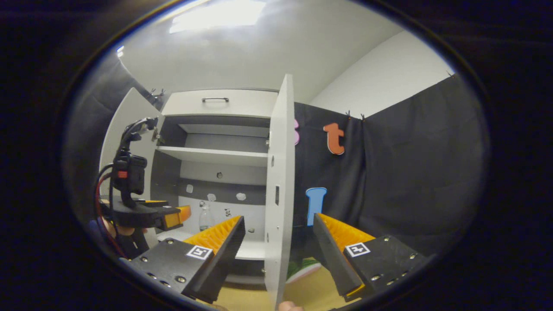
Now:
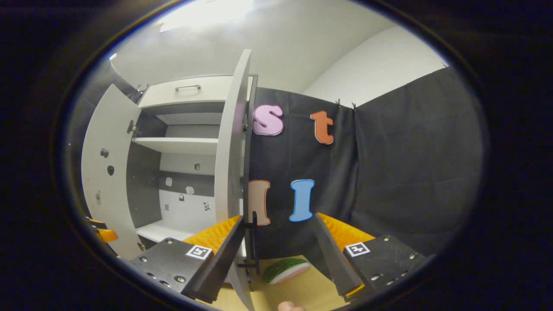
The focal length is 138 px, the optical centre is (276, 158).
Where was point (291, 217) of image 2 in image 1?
[305, 222]
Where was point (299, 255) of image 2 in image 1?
[311, 257]
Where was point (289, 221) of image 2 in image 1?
[303, 226]
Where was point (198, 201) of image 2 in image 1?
[219, 207]
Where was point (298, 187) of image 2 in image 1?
[312, 194]
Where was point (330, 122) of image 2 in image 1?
[341, 133]
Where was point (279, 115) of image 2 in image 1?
[295, 128]
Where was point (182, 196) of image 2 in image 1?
[203, 202]
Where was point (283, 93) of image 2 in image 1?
[299, 105]
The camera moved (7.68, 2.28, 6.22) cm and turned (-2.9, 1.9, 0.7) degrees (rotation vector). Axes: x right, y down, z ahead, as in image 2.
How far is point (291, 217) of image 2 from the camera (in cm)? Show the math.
Match in image 1: (305, 222)
Lens distortion: too large to triangulate
Depth by eye ≈ 79.9 cm
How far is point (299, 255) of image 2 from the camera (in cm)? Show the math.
Match in image 1: (311, 257)
Lens distortion: too large to triangulate
Depth by eye ≈ 80.3 cm
